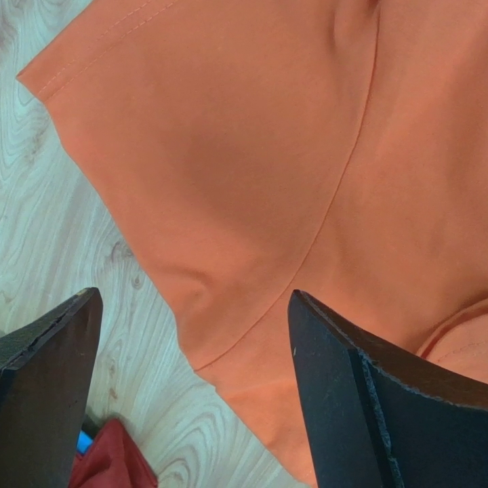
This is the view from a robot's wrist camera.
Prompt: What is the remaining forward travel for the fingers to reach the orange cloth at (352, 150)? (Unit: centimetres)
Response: 7.2 centimetres.

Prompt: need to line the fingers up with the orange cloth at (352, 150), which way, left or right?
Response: Right.

